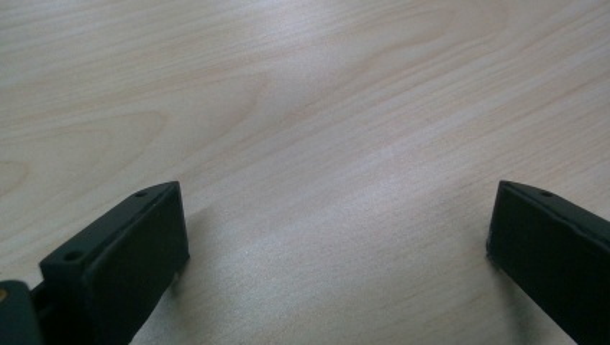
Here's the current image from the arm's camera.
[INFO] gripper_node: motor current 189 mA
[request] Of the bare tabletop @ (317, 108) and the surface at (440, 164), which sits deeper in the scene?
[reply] The bare tabletop @ (317, 108).
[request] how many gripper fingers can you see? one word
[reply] Two
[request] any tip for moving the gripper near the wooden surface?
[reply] Go slowly and avoid scraping it.
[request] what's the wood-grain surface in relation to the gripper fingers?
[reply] The wood-grain surface is below the gripper fingers.
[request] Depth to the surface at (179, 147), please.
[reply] 17.3 centimeters.
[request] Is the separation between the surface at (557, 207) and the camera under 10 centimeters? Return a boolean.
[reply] True
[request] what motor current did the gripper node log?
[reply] 189 mA
